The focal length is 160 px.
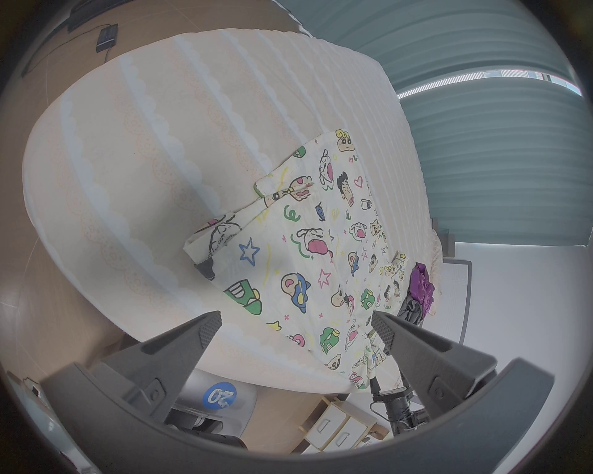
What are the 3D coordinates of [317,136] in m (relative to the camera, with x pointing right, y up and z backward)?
(0.035, 0.160, -0.229)

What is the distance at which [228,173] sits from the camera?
5.80 inches

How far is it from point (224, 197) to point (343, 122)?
0.294 meters

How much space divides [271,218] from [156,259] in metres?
0.115

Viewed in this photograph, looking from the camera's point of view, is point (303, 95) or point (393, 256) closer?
point (303, 95)

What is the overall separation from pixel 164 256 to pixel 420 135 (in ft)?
5.706

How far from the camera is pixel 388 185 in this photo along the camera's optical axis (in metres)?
0.428

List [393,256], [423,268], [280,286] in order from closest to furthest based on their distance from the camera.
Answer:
[280,286] < [393,256] < [423,268]

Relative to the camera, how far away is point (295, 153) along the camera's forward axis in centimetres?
19.3

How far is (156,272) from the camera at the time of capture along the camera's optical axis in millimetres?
105

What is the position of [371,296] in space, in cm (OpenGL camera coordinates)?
(17.9, -14.0, -34.1)

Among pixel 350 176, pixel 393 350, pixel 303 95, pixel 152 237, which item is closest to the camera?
pixel 393 350

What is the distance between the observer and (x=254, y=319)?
0.163m

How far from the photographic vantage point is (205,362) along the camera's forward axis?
12.7 centimetres

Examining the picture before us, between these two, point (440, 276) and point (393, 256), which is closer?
point (393, 256)

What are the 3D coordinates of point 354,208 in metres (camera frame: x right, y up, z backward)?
(0.111, 0.054, -0.291)

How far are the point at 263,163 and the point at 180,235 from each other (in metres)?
0.116

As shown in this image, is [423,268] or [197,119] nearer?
[197,119]

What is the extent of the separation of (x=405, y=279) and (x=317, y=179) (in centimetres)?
61.7

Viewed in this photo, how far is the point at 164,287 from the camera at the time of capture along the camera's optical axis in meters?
0.109

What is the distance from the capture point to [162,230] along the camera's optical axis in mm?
109

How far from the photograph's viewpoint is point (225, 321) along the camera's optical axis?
0.469 ft

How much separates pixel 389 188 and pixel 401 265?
0.238 m
